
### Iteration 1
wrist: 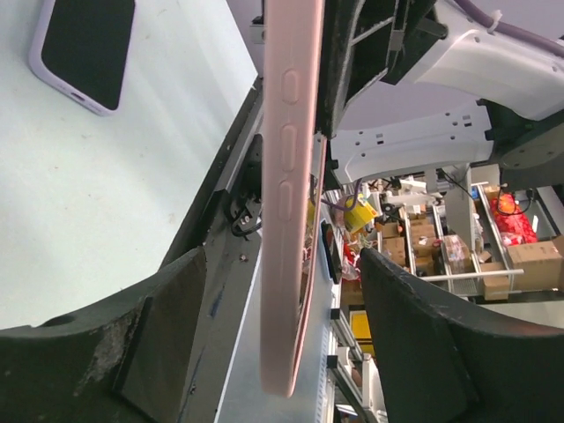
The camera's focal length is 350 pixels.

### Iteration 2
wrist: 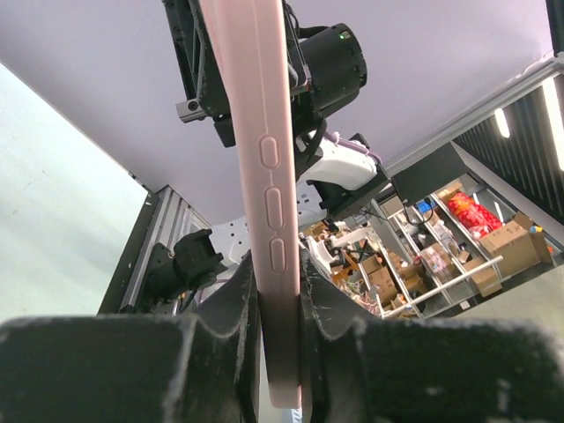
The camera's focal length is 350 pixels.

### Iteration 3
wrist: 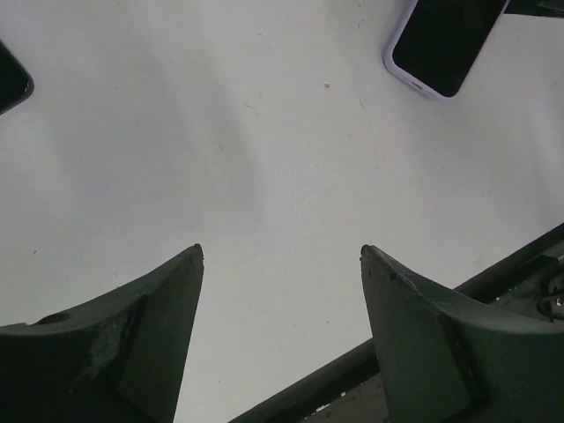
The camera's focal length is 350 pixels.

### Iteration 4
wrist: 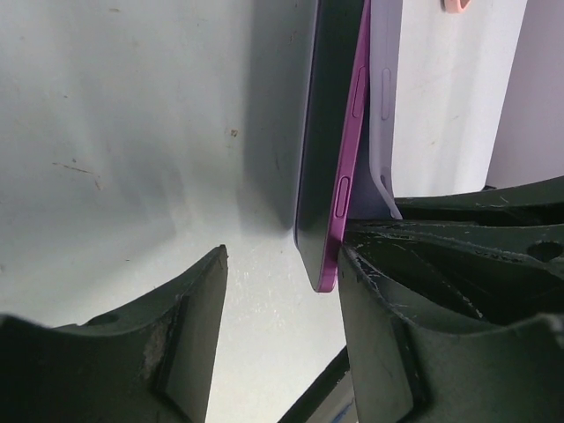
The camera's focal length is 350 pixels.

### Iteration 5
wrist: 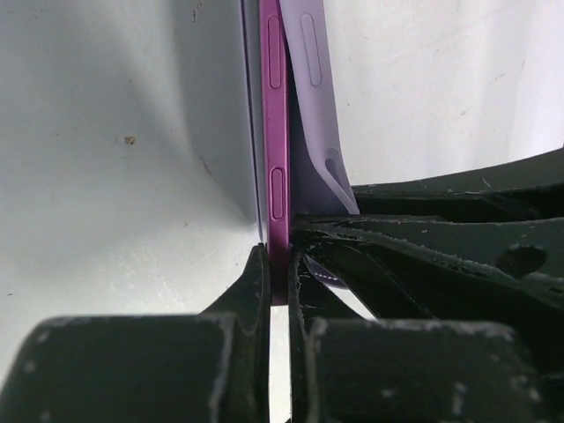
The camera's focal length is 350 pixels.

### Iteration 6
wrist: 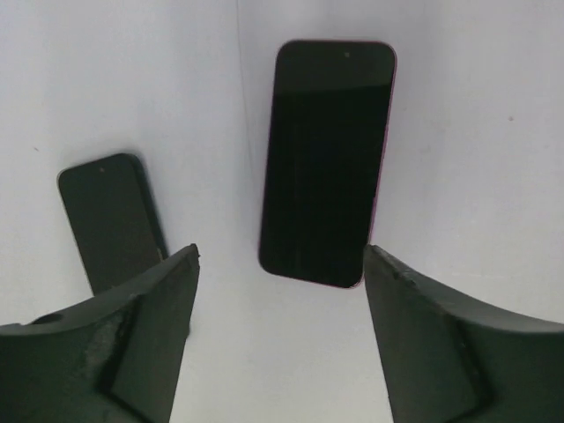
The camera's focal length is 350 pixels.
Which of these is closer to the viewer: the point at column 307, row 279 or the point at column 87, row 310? The point at column 87, row 310.
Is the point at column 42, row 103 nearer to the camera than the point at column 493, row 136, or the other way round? The point at column 493, row 136.
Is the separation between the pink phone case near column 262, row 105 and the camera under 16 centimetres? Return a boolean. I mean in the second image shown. True
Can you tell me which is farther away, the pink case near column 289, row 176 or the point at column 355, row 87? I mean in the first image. The point at column 355, row 87.
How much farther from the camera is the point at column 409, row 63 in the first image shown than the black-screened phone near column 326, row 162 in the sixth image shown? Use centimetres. 7.2 centimetres.
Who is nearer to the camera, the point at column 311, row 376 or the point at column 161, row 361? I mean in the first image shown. The point at column 161, row 361.
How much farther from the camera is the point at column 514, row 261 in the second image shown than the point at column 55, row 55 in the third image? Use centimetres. 388.5 centimetres.
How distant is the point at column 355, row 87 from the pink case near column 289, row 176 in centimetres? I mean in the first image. Around 8.9 centimetres.
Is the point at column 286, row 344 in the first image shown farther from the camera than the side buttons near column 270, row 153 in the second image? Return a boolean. True
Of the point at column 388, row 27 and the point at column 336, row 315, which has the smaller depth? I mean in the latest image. The point at column 388, row 27.
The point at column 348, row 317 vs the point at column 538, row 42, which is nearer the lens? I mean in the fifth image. The point at column 348, row 317.
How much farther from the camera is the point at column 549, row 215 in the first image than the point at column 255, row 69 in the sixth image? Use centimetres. 399.2 centimetres.
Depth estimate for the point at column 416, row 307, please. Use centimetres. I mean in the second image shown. Around 424.3 centimetres.
